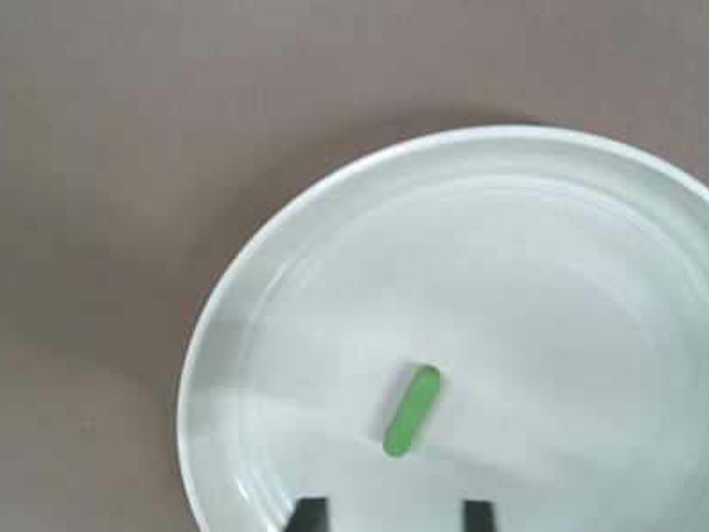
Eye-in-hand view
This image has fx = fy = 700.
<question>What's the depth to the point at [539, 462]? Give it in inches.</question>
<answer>It's roughly 9.2 inches from the lens.</answer>
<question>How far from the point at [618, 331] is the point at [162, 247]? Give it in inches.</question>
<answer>It comes to 5.9 inches.</answer>
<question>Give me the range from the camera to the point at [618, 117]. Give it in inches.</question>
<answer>Around 8.1 inches.</answer>
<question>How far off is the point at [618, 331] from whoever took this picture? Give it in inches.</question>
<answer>That's 8.6 inches.</answer>
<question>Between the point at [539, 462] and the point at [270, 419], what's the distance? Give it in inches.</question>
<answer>It comes to 3.7 inches.</answer>
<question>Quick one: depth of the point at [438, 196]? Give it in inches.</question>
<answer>The depth is 8.1 inches.</answer>
